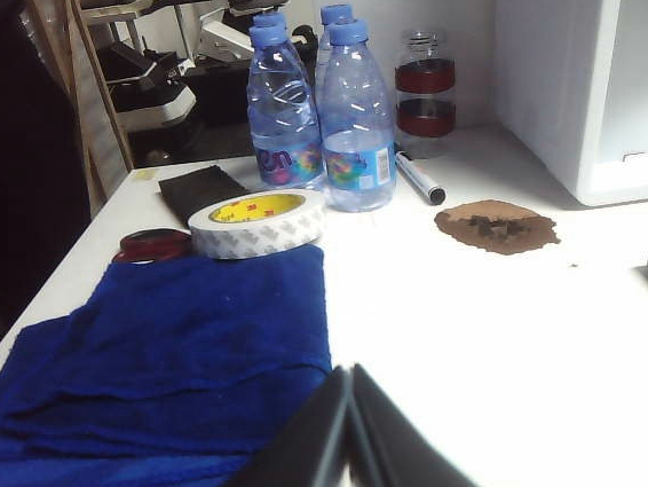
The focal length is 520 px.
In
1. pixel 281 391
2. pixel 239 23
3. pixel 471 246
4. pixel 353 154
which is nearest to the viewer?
pixel 281 391

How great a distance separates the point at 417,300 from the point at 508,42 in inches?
13.45

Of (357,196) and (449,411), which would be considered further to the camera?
(357,196)

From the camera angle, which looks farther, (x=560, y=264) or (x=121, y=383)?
(x=560, y=264)

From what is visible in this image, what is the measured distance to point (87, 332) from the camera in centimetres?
36.7

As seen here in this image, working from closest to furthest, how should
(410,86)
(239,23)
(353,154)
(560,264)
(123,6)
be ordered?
(560,264) < (353,154) < (410,86) < (123,6) < (239,23)

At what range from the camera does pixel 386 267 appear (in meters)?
0.41

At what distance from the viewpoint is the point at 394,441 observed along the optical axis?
7.1 centimetres

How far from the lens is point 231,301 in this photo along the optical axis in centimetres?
37.0

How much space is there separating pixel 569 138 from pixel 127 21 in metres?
3.55

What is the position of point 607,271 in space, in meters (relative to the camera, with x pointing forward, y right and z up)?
(0.368, 0.205, -0.020)

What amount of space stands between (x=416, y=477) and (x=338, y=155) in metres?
0.43

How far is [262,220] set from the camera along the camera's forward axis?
41.5 centimetres

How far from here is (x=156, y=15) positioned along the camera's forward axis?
142.70 inches

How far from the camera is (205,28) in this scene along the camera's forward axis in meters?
3.63

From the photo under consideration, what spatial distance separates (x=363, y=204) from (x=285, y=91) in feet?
0.42

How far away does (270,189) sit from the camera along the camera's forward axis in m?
0.53

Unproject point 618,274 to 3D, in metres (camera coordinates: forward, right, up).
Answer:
(0.362, 0.210, -0.022)

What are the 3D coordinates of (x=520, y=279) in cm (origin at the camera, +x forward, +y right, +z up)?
(37.4, 14.4, -2.6)

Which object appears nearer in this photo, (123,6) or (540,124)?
(540,124)

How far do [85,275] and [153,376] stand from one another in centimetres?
18.9

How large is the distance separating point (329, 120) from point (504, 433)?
0.30 meters

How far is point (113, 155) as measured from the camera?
7.975 ft
